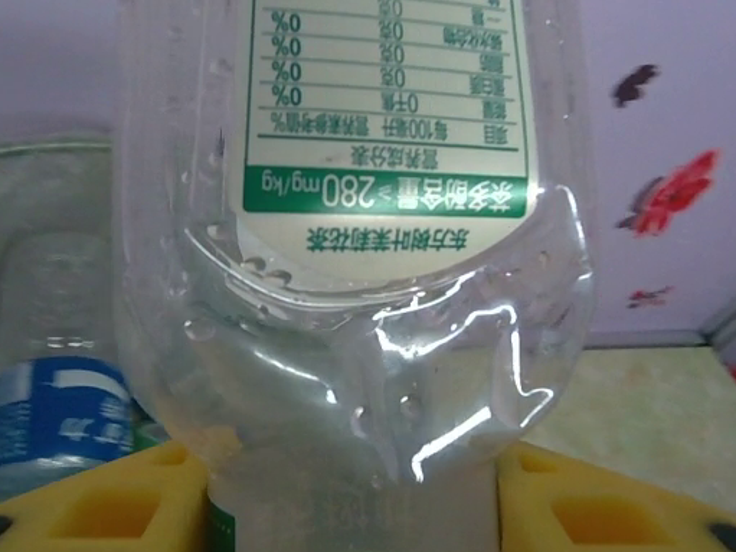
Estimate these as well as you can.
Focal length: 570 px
Operator: The surface at <36, 378> and the surface at <628, 192>: which of them is farther from the lens?
Robot: the surface at <628, 192>
Operator: Tell me the distance from the camera to the surface at <18, 382>. A rough figure will do.
Robot: 244 mm
Operator: Please report the distance between the lens and the surface at <51, 92>. A rough figure will do.
Robot: 358 mm
Operator: What is the distance between the camera and the surface at <709, 257>? A rough figure will do.
Robot: 717 mm
Operator: Tell me how far into the scene the surface at <735, 437> sits, measured from the camera. A rough figure will do.
Robot: 708 mm
